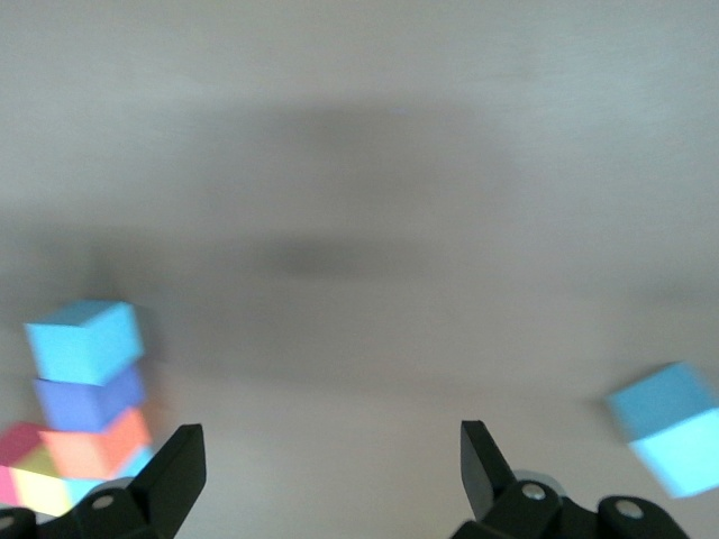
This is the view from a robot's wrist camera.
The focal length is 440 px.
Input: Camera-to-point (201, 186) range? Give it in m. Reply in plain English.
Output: I'd estimate 0.374 meters.
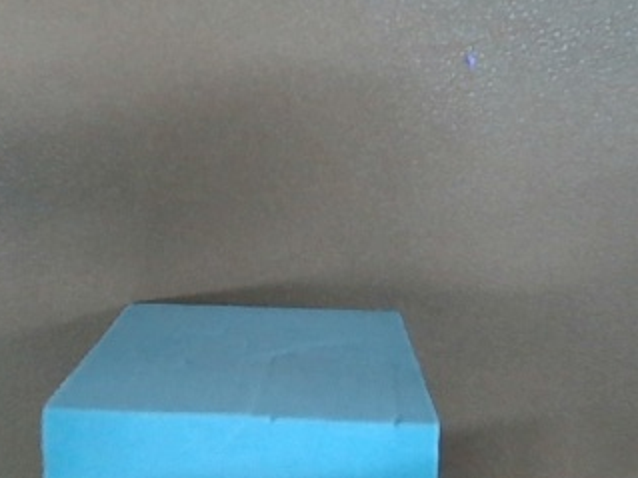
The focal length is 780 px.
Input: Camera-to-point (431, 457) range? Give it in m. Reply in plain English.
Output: I'd estimate 0.114 meters.
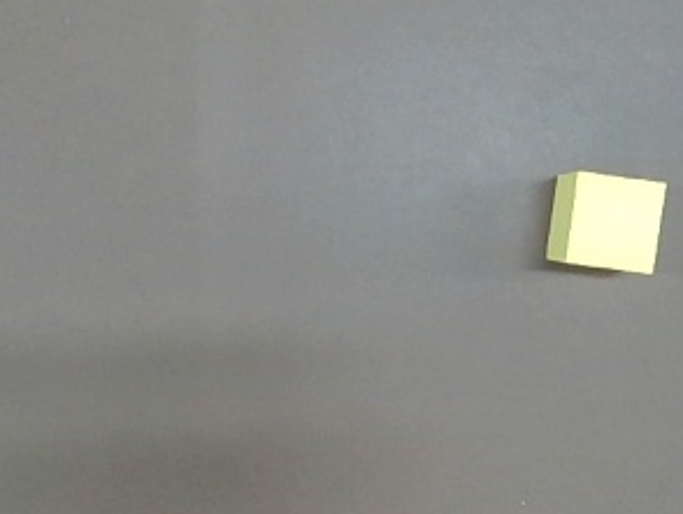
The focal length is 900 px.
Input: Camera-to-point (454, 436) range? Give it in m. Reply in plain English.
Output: I'd estimate 0.663 meters.
